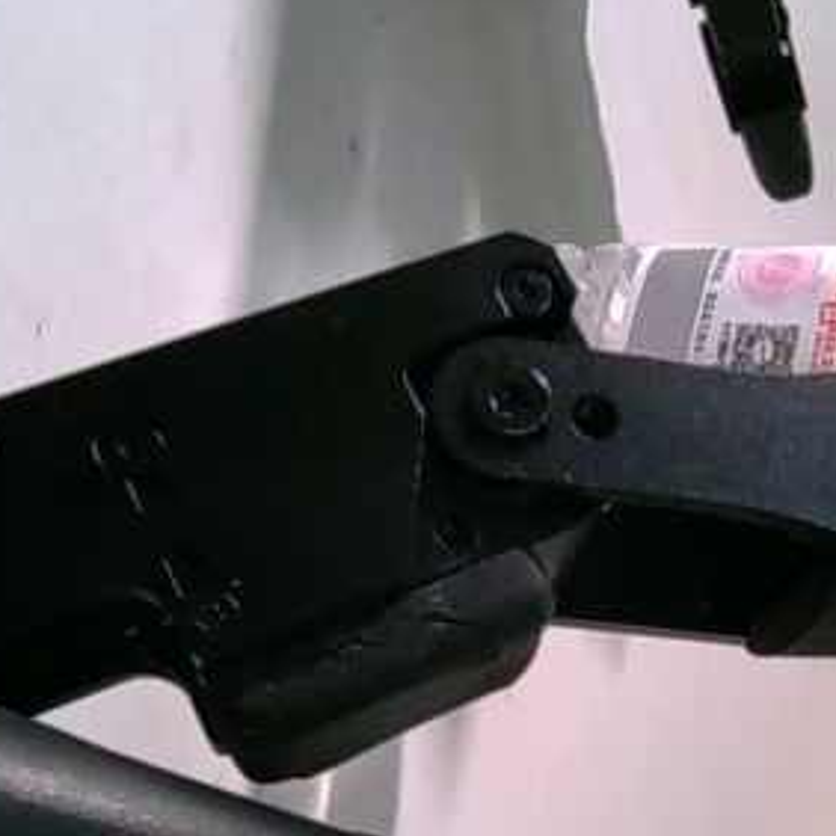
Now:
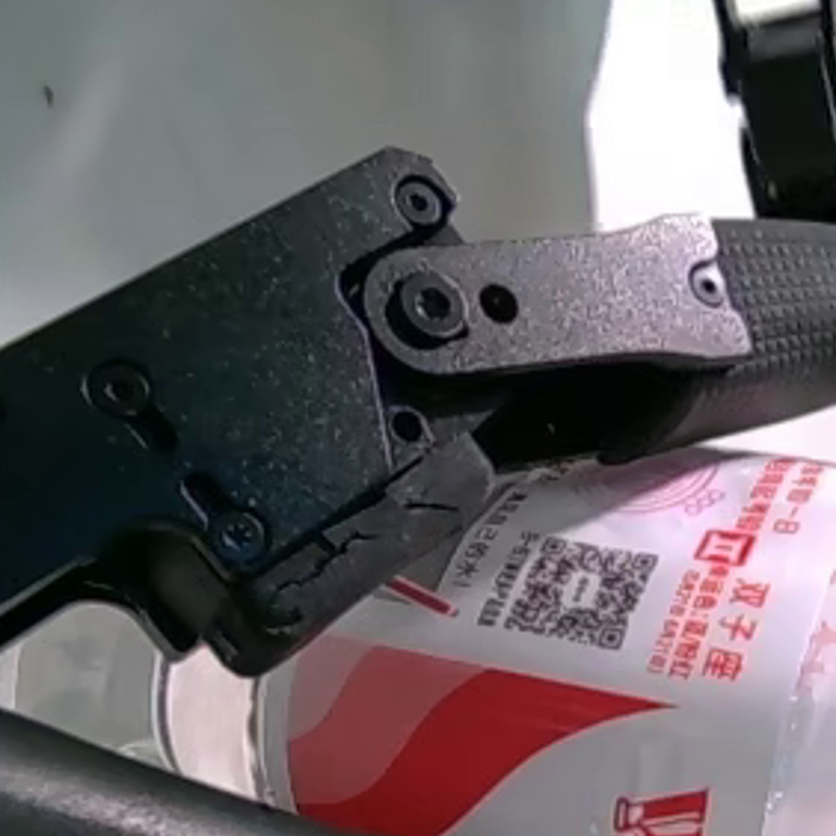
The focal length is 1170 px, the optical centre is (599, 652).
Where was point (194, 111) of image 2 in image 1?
[404, 140]
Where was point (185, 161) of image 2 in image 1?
[404, 175]
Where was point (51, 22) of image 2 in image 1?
[341, 104]
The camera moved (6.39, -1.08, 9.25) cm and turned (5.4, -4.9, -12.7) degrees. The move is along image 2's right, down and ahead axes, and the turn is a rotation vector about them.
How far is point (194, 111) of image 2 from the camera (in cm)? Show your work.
Match in image 1: (404, 140)
Lens distortion: small
Without the rotation = (404, 140) rotated by (-5.4, 4.9, 12.7) degrees = (610, 251)
Disparity in x = 610 - 194 = 416 px
Pixels from centre = 610 - 599 = 11 px
Depth = (focal length · move right - pixels from centre · move ahead) / disparity = (1170 · 6.39 - 11 · 9.25) / 416 = (7476.3 - 101.75) / 416 = 7374.55 / 416 = 17.7 cm
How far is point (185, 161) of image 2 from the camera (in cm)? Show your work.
Match in image 1: (404, 175)
Lens distortion: small
Without the rotation = (404, 175) rotated by (-5.4, 4.9, 12.7) degrees = (603, 282)
Disparity in x = 603 - 185 = 418 px
Pixels from centre = 603 - 599 = 4 px
Depth = (focal length · move right - pixels from centre · move ahead) / disparity = (1170 · 6.39 - 4 · 9.25) / 418 = (7476.3 - 37) / 418 = 7439.3 / 418 = 17.8 cm
